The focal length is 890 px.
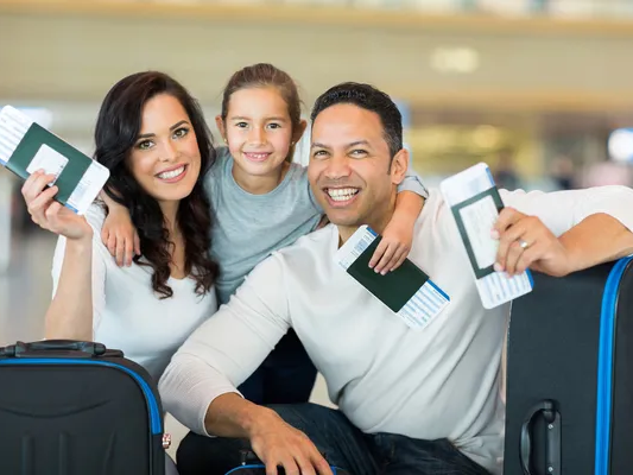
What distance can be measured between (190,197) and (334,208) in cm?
65

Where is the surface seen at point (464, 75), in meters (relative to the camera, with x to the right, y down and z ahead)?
(2.21, -2.42, 13.29)

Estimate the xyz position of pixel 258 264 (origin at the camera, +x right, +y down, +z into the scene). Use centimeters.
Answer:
(-17, 8, 266)

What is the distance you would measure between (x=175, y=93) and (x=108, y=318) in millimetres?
707

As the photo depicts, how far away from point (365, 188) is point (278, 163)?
58 centimetres

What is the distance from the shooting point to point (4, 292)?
8494 mm

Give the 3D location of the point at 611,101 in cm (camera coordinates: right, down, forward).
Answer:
(454, -209, 1372)

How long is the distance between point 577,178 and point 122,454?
17280 mm

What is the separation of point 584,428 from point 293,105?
1.48 m

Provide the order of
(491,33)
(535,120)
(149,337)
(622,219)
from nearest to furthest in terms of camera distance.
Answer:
(622,219) < (149,337) < (491,33) < (535,120)

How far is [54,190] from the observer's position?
202 cm

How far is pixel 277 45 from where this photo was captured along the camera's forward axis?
12.7 metres

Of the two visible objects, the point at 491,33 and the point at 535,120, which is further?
the point at 535,120

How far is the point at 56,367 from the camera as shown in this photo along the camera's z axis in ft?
5.98

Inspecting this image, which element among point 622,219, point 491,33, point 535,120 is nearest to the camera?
point 622,219

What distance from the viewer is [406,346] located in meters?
2.27

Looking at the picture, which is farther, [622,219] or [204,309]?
[204,309]

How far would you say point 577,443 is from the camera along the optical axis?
1.91 m

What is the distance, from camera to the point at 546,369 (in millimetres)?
1988

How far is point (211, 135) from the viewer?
294 centimetres

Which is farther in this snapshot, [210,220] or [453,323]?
[210,220]

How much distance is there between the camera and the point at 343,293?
2.37 m

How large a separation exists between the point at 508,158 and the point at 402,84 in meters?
3.87
